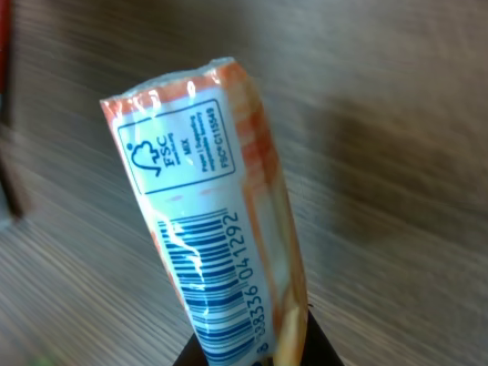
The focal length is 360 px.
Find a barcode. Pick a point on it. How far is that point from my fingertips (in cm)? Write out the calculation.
Where the fingertips would meet: pixel (259, 318), depth ≈ 9.5 cm
Barcode: pixel (213, 285), depth ≈ 5.7 cm
Forward = object depth - fingertip depth = 5.7 - 9.5 = -3.8 cm
Right of the fingertips ≈ -0.7 cm
Down from the fingertips ≈ -1.9 cm
Distance = √(forward² + right² + down²) = √((-3.8)² + (-0.7)² + (-1.9)²) = 4.3 cm
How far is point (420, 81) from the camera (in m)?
0.110
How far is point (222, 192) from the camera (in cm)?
5.4
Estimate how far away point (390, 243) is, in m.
0.126
